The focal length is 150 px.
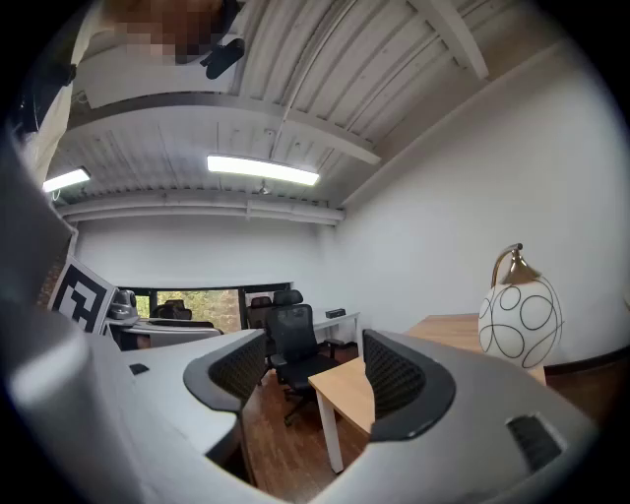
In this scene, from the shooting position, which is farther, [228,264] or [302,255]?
[302,255]

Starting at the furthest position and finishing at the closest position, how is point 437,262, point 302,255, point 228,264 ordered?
point 302,255, point 228,264, point 437,262

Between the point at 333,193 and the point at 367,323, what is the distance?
2.594 meters

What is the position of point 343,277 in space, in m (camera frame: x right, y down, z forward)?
(0.507, 0.452, 2.900)

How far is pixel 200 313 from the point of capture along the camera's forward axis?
7.118 ft

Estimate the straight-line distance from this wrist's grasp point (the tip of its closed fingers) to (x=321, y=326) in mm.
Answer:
1795

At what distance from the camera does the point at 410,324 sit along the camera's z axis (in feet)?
5.547

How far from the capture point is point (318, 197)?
3.084 m

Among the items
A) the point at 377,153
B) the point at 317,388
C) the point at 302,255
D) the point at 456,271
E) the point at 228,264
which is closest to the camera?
the point at 317,388

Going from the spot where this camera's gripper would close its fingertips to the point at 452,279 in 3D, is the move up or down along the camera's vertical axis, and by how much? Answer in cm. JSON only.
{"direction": "down", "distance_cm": 21.7}

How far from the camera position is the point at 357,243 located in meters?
2.548

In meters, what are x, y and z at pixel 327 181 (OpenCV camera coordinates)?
(0.184, -1.366, 2.622)

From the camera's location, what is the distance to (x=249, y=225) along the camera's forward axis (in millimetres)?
2754

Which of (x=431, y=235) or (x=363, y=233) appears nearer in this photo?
(x=431, y=235)

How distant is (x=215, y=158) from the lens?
1.103 m

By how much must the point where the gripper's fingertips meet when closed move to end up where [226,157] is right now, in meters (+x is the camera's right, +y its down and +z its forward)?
(-0.852, -0.969, 1.033)

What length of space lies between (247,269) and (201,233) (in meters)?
1.096

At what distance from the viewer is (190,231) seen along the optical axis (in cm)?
221.6

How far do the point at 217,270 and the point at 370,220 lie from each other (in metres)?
2.764

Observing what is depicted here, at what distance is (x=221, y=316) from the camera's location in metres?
2.351

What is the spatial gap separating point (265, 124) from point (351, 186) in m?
1.668

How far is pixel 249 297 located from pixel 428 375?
9.857 ft

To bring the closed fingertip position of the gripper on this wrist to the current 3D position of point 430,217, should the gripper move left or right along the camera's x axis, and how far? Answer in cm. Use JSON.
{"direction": "right", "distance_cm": 133.7}

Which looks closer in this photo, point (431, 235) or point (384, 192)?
point (431, 235)

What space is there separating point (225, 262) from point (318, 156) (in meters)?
2.371

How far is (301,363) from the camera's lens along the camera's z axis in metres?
1.227

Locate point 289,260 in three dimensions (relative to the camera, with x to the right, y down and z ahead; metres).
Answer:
(-0.558, 0.123, 2.977)
